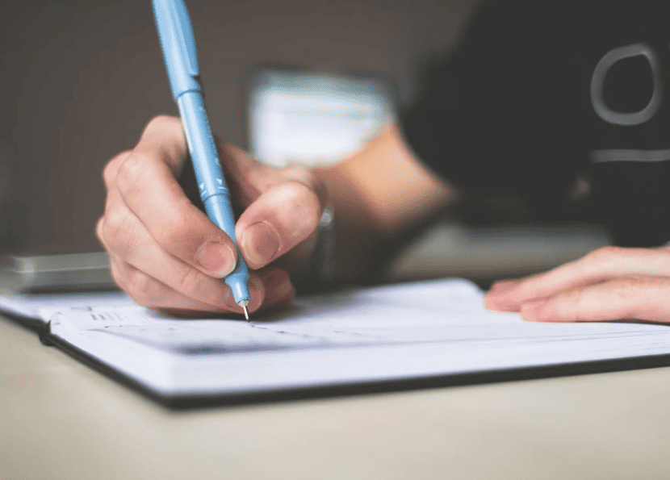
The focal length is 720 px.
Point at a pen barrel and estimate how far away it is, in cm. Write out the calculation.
Pixel: (211, 180)
Edges: (186, 93), (244, 299)
Apparent size = sqrt((244 - 186)**2 + (299 - 93)**2) = 214 px
True size ~ 8.0 cm
Distance = focal length * true size / apparent size = 720 * 8.0 / 214 = 26.9 cm
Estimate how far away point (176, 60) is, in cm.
28.2
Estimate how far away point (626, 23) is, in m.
0.397
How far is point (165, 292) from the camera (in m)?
0.281
